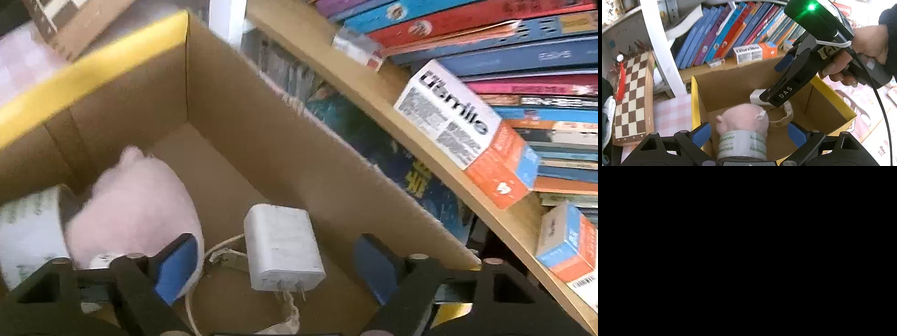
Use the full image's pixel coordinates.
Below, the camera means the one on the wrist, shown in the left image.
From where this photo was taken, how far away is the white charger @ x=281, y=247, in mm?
205 mm
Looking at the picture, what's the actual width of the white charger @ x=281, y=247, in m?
0.045 m
